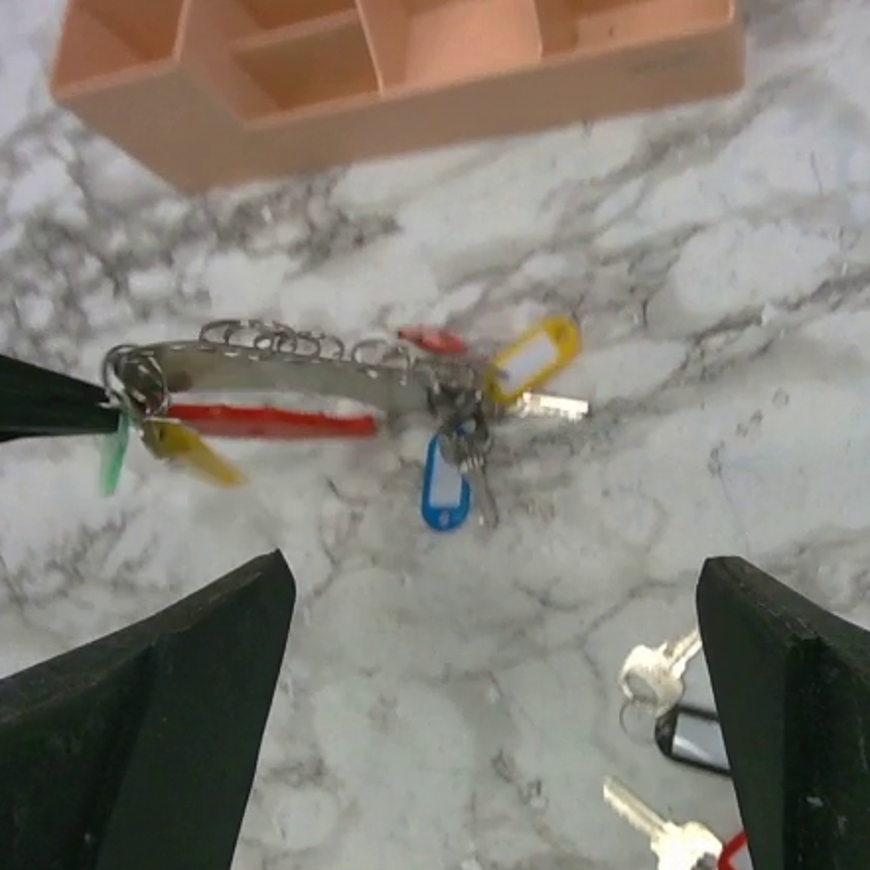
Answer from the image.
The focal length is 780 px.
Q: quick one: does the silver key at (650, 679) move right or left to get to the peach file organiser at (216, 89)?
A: Left
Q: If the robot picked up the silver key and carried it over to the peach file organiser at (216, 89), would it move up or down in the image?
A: Up
